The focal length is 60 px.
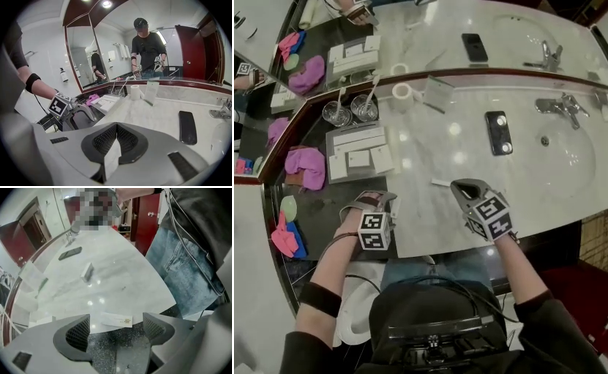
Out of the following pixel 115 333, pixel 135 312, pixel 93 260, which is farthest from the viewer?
pixel 93 260

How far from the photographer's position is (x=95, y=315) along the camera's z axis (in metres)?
0.129

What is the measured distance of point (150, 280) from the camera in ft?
0.571

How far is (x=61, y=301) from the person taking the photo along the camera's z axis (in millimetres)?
153

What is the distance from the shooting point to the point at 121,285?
0.172m

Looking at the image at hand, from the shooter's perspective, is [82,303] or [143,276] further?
[143,276]

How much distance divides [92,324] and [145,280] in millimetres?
186

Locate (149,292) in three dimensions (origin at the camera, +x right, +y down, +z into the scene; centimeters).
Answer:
(9.0, 3.1, 15.3)

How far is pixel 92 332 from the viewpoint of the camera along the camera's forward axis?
0.107 metres

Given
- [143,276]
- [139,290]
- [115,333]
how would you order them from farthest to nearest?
[143,276] → [139,290] → [115,333]

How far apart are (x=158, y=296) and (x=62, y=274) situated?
1.225 ft

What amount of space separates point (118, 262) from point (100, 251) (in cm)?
14.2

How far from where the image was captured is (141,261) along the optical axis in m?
0.228

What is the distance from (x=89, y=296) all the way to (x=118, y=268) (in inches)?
5.16

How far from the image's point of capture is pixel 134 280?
18.0 centimetres

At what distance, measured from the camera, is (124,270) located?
0.674 ft

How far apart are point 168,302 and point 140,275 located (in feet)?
0.375

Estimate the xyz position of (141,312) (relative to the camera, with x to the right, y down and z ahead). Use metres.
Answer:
(0.061, 0.073, 0.126)

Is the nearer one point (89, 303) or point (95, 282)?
point (89, 303)

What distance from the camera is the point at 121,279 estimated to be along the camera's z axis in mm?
184

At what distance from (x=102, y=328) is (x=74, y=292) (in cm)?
13.6

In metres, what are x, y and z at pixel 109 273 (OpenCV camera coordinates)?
(-0.022, -0.027, 0.203)

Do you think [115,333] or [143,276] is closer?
[115,333]
